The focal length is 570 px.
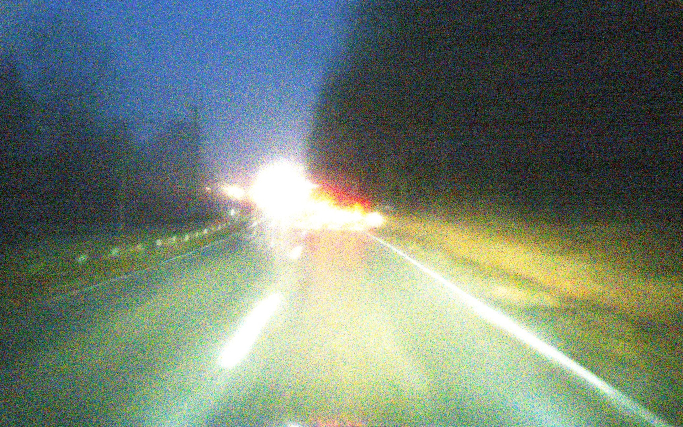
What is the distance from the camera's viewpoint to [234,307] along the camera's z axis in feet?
28.4

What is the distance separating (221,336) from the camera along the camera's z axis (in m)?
6.71

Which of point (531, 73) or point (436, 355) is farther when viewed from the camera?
point (531, 73)

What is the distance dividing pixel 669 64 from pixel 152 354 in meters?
12.1

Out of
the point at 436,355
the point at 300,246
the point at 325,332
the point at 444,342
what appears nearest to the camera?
the point at 436,355

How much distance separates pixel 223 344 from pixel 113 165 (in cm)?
1226

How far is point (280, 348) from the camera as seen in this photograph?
250 inches

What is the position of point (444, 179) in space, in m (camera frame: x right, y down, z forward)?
(6.94, -2.08, 40.93)

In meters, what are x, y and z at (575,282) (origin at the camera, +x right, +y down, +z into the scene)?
(4.13, 1.25, 10.38)

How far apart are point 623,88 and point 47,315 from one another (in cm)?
1359

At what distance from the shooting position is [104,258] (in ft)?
48.4

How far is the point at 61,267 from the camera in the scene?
11.8 m

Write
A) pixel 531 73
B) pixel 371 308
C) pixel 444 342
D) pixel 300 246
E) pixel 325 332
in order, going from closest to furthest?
pixel 444 342, pixel 325 332, pixel 371 308, pixel 531 73, pixel 300 246

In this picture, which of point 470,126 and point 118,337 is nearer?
point 118,337

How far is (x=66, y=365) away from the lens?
5.55 metres

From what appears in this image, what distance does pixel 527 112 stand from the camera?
74.3ft

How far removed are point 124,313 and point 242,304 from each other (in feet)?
5.71

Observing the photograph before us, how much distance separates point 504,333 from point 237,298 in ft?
14.7

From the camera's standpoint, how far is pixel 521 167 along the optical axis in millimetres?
23744

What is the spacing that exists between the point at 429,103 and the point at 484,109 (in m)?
16.3

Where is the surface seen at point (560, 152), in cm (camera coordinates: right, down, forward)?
(753, -193, 2031)

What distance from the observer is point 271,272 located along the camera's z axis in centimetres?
1353
